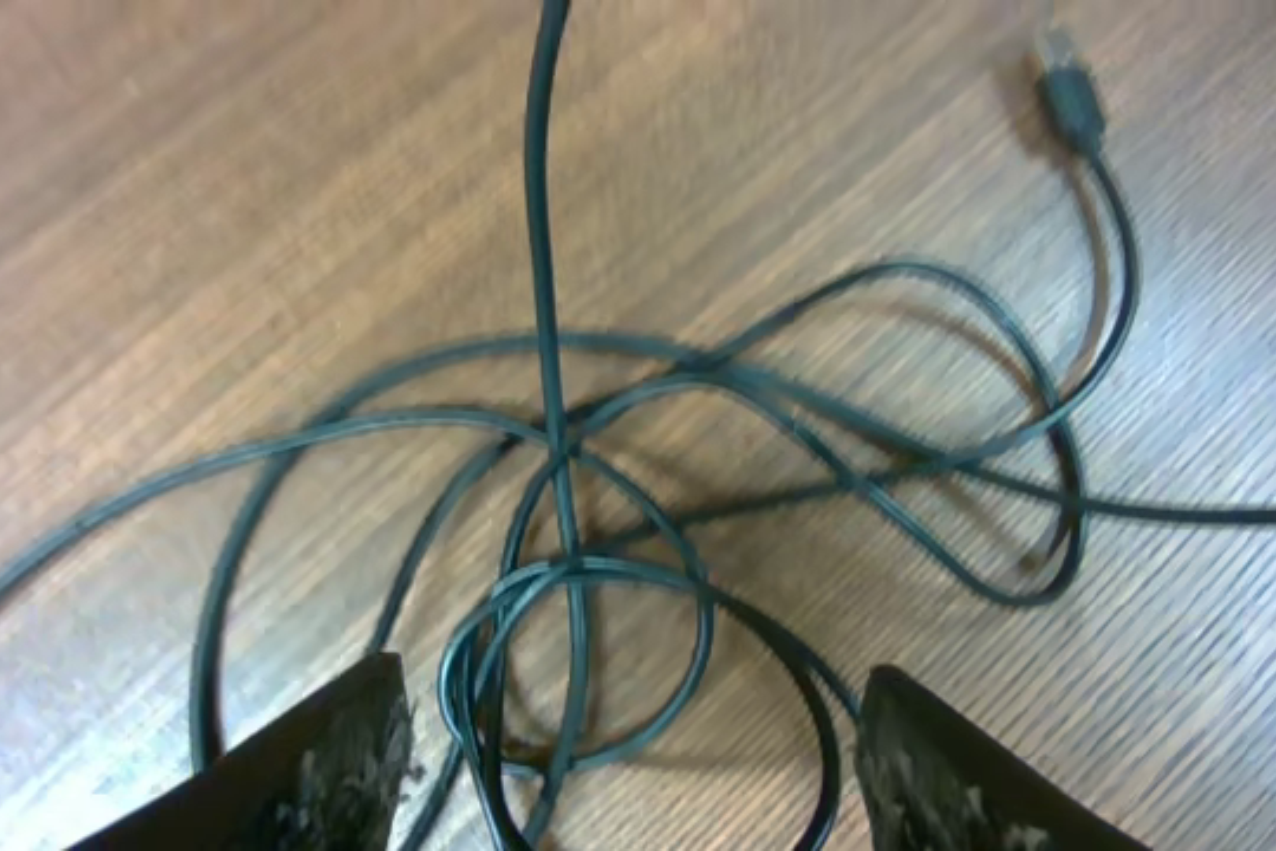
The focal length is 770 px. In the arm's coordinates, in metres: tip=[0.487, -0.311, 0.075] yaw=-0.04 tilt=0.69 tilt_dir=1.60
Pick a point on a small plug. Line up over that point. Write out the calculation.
Small plug: pixel (1064, 83)
Where the gripper would land: (656, 658)
Error right in the picture ≈ 0.103 m
Error up in the picture ≈ 0.142 m
Picture right, in the arm's axes = (cos(yaw), sin(yaw)) = (cos(-0.04), sin(-0.04)) = (0.999, -0.040)
Picture up, in the arm's axes = (-sin(yaw), cos(yaw)) = (0.040, 0.999)
Move = error right * picture right + error up * picture up = 0.103 * (0.999, -0.040) + 0.142 * (0.040, 0.999) = (0.109, 0.138) m
Goal = tip + move = (0.487, -0.311) + (0.109, 0.138) = (0.596, -0.173) m
Distance to move = sqrt(0.109^2 + 0.138^2) = 0.176 m
Lined up already (within 0.02 m)? 0.176 >= 0.02, so no
